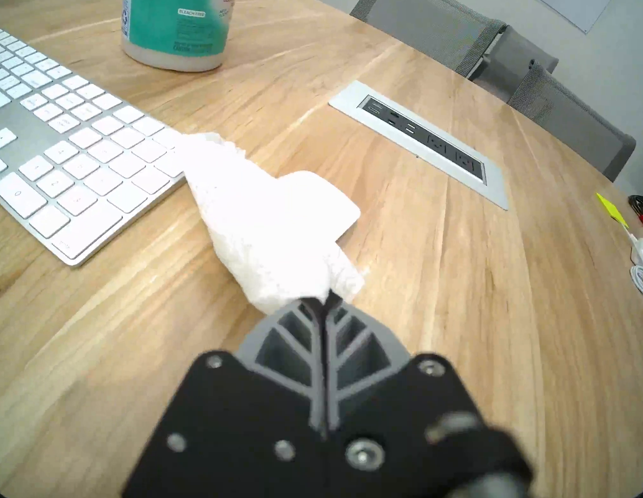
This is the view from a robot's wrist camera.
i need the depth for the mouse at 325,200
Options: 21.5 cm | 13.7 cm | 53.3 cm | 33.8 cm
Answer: 21.5 cm
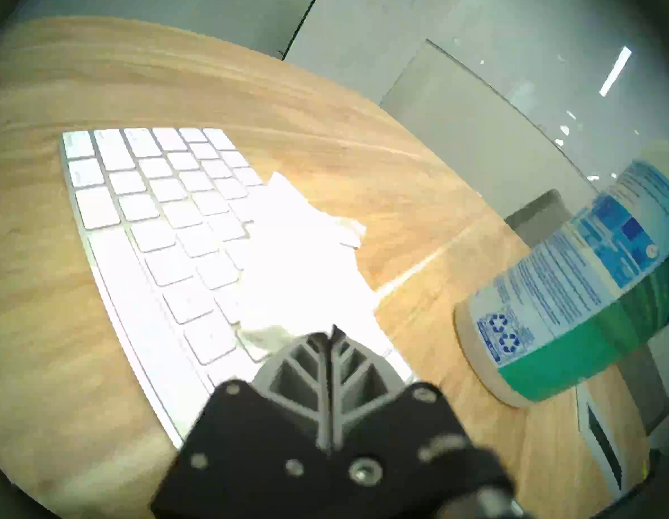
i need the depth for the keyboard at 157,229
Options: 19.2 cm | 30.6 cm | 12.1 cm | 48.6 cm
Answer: 12.1 cm
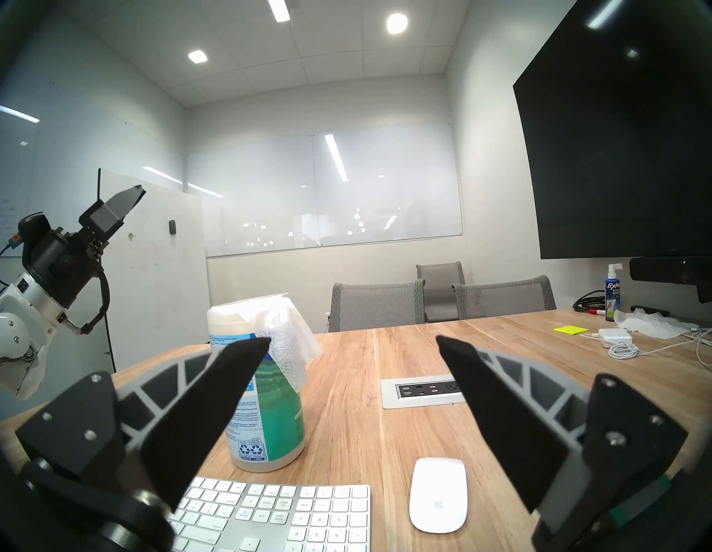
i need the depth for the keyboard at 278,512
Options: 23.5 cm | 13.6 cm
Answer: 23.5 cm
